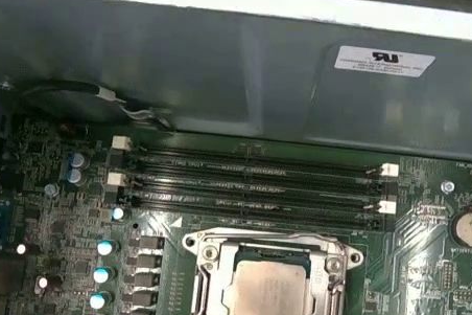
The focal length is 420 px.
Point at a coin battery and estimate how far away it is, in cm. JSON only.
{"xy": [469, 226], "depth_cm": 23.7}
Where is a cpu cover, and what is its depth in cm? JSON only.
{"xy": [209, 295], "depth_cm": 22.7}
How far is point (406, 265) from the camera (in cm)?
23.9
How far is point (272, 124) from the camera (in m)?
0.216
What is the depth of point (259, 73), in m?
0.155
